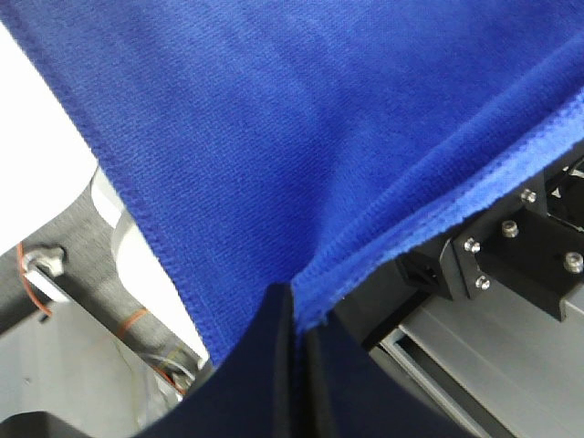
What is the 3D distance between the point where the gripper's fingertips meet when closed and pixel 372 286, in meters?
0.25

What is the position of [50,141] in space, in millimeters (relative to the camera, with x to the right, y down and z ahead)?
(-96, -23, 182)

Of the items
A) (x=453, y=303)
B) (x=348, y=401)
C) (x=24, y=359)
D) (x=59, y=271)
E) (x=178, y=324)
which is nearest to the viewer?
(x=348, y=401)

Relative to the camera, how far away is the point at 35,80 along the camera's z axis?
170 millimetres

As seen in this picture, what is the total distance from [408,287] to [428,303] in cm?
2.6

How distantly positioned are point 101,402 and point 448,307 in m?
0.73

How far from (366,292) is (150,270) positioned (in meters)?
0.23

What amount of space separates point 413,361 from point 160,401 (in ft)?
2.65

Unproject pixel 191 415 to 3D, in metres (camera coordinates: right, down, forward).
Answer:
(-0.014, 0.030, 0.064)

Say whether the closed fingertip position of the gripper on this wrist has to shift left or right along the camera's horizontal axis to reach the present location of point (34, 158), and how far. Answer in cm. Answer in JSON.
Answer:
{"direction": "left", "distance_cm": 10.2}

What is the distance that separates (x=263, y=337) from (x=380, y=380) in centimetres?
2.5

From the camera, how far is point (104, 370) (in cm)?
92.5

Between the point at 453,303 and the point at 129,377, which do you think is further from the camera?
the point at 129,377

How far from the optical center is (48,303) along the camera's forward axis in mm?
957

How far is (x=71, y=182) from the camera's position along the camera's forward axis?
0.19m

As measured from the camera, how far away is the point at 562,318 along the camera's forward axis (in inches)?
10.27

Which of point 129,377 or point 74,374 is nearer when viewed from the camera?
point 74,374

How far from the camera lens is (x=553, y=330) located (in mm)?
342

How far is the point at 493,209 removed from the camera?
282 mm

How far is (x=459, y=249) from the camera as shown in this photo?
0.921 feet

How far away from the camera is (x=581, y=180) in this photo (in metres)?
0.41

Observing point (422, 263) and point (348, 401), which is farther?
point (422, 263)

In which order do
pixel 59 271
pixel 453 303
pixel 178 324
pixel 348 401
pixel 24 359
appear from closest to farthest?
pixel 348 401 < pixel 453 303 < pixel 178 324 < pixel 24 359 < pixel 59 271

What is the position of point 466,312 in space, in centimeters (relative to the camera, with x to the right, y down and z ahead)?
(14.8, 9.5, 38.0)

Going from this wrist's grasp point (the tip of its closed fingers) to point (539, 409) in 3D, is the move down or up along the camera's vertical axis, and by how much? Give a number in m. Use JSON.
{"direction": "down", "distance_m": 0.113}

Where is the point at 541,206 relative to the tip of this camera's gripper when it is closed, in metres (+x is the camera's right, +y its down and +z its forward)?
(0.173, -0.027, 0.191)
